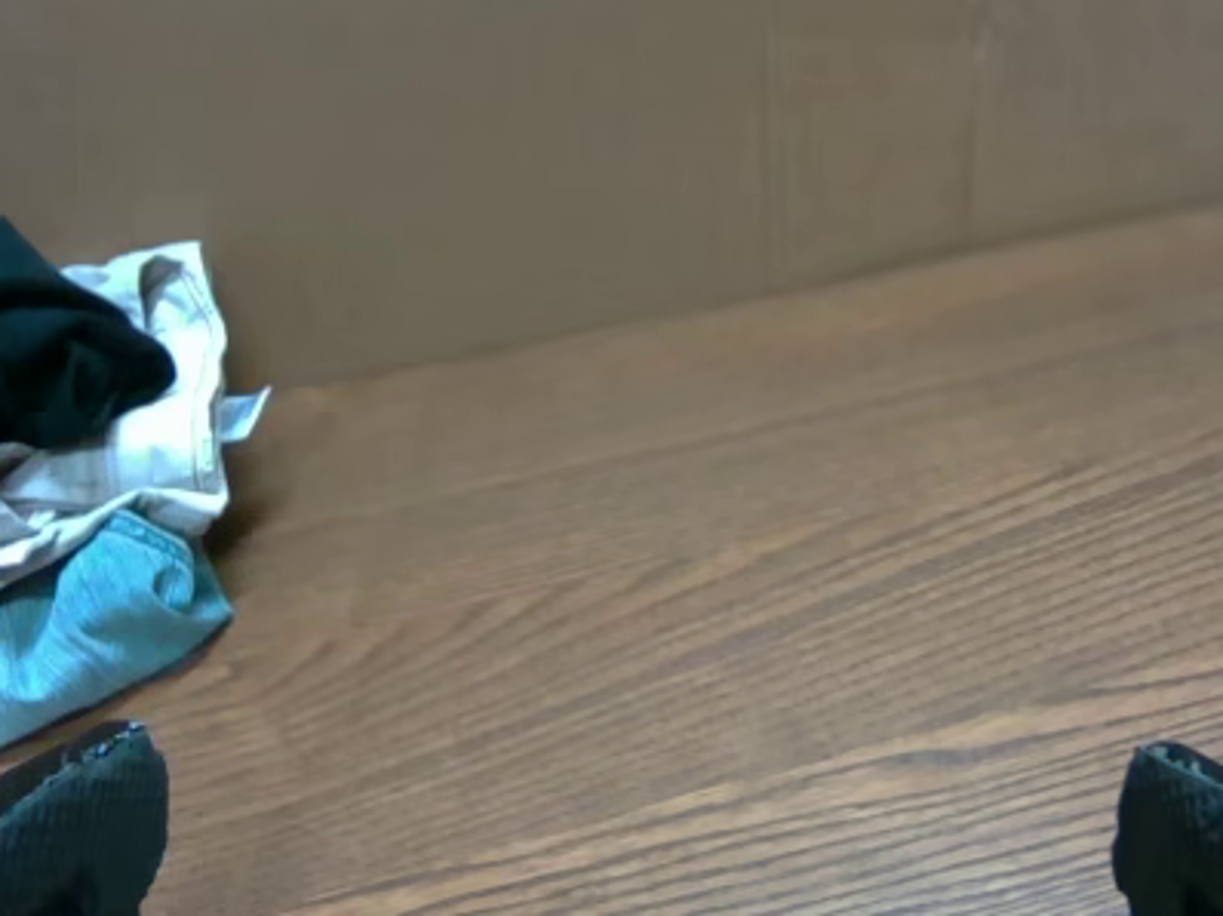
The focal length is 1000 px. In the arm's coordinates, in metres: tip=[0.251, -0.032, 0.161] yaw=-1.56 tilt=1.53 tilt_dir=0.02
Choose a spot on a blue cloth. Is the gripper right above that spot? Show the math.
Blue cloth: pixel (102, 619)
Where the gripper would land: below the image
Error right in the image ≈ -0.211 m
Error up in the image ≈ 0.210 m
Image right, in the arm's axes = (cos(yaw), sin(yaw)) = (cos(-1.56), sin(-1.56)) = (0.011, -1.000)
Image up, in the arm's axes = (-sin(yaw), cos(yaw)) = (1.000, 0.011)
Move = error right × image right + error up × image up = -0.211 × (0.011, -1.000) + 0.210 × (1.000, 0.011) = (0.208, 0.213) m
Goal = tip + move = (0.251, -0.032) + (0.208, 0.213) = (0.459, 0.181) m
Length of the move = √(0.208² + 0.213²) = 0.298 m
Lined up (within 0.02 m)? 0.298 ≥ 0.02, so no
